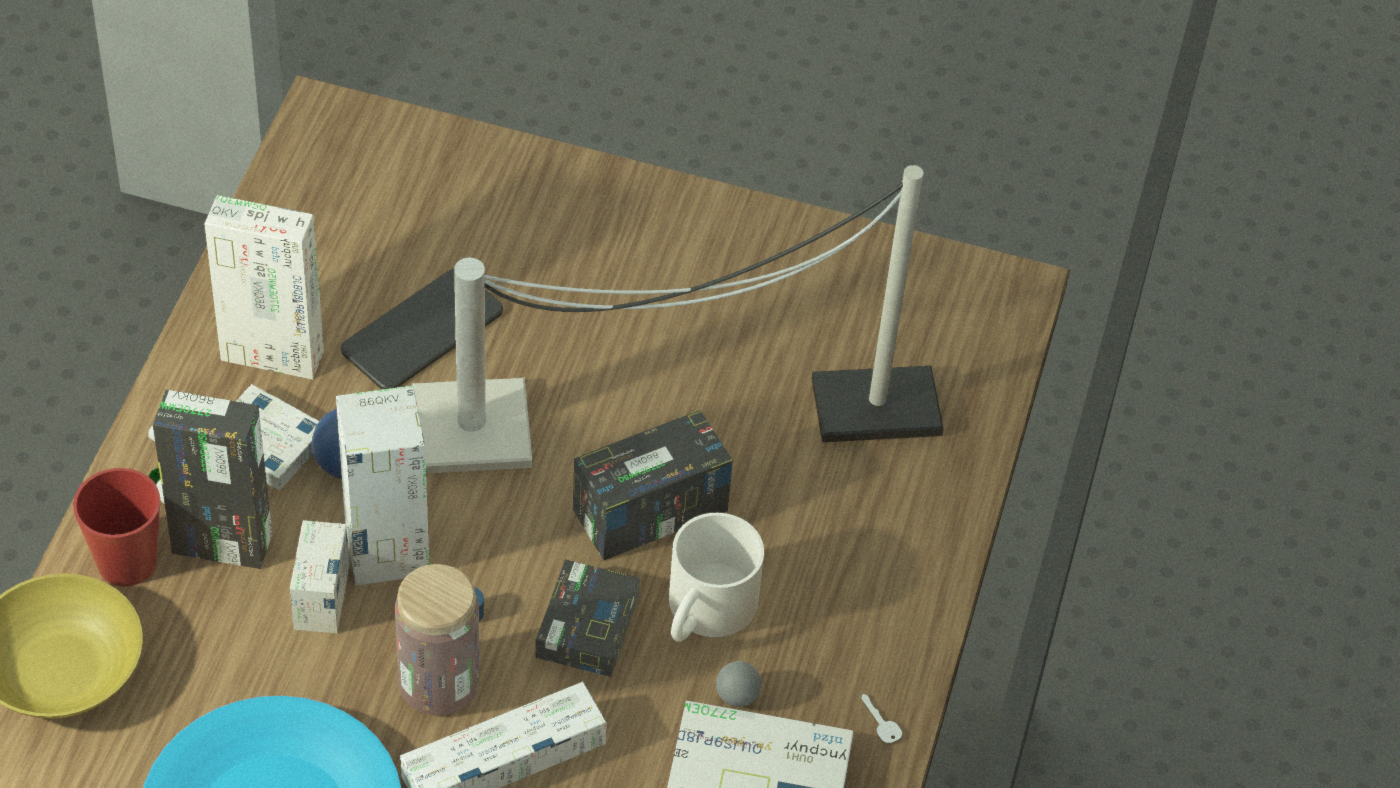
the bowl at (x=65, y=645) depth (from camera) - 2.65 m.
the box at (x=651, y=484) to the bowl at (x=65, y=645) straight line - 0.54 m.
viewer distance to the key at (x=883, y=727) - 2.64 m.
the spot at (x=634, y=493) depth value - 2.68 m.
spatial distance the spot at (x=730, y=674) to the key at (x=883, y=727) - 0.14 m.
